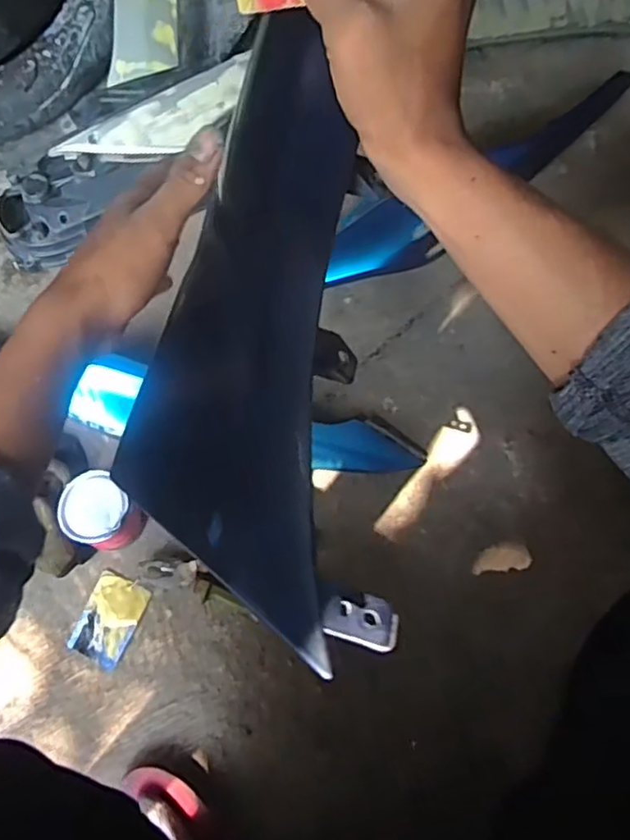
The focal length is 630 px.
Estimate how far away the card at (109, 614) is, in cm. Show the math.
Opposite edges: (131, 580), (89, 659)
True span ≈ 9.5 cm
Span in pixels = √((131 − 89)² + (659 − 580)²) = 89 px
Distance from the camera = focal length × true span / span in pixels = 630 × 9.5 / 89 = 67.2 cm
